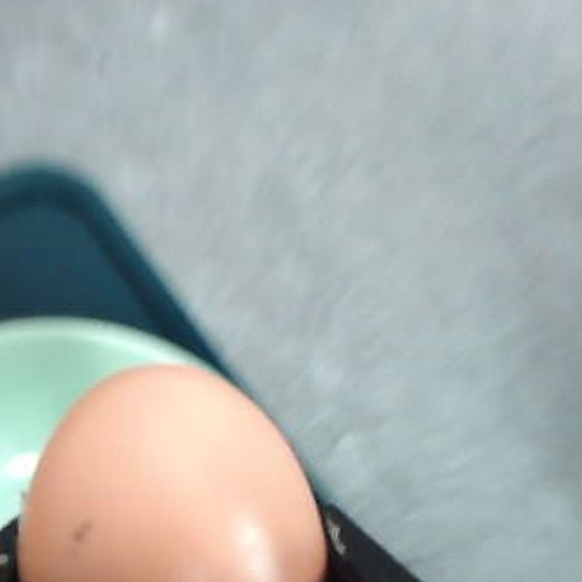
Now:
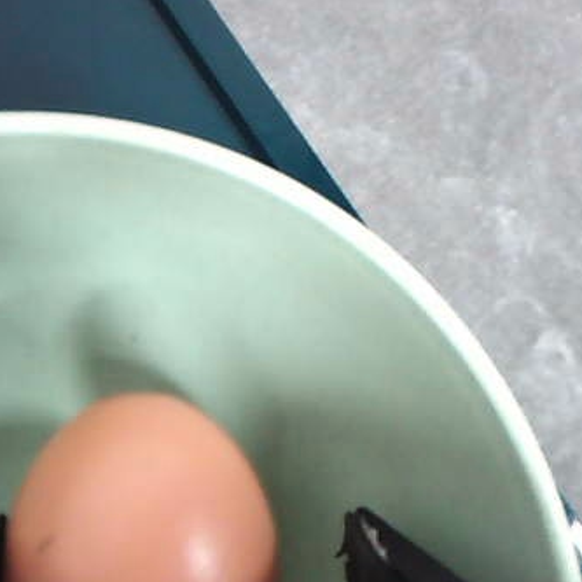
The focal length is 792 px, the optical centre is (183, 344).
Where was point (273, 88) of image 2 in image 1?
[176, 289]
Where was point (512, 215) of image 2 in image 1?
[322, 364]
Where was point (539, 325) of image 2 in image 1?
[340, 432]
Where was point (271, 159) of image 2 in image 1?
[176, 333]
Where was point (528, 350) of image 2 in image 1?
[334, 448]
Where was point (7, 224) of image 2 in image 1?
[35, 376]
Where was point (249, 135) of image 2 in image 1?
[162, 319]
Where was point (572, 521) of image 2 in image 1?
hidden
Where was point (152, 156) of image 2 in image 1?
[113, 342]
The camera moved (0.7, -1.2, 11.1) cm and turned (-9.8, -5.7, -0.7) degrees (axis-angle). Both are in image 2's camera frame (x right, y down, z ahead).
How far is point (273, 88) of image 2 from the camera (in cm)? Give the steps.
In image 1: (176, 289)
Lens distortion: small
With the camera's turn undone = (176, 289) rotated by (9.8, 5.7, 0.7) degrees = (258, 150)
Parallax in y = 150 − 88 = 62 px
Pixels from centre = 150 − 344 = -194 px
Depth = (focal length × move down − pixels from centre × move ahead) ÷ parallax = (792 × (-1.2) − (-194) × 11.1) ÷ 62 = (-950.4 − (-2153.4)) ÷ 62 = 1203 ÷ 62 = 19.4 cm
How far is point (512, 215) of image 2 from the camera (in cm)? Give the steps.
In image 1: (322, 364)
Lens distortion: small
With the camera's turn undone = (322, 364) rotated by (9.8, 5.7, 0.7) degrees = (408, 229)
Parallax in x = 408 − 512 = -104 px
Pixels from centre = 408 − 183 = 225 px
Depth = (focal length × move right − pixels from centre × move ahead) ÷ parallax = (792 × 0.7 − 225 × 11.1) ÷ (-104) = (554.4 − 2497.5) ÷ (-104) = -1943.1 ÷ (-104) = 18.7 cm
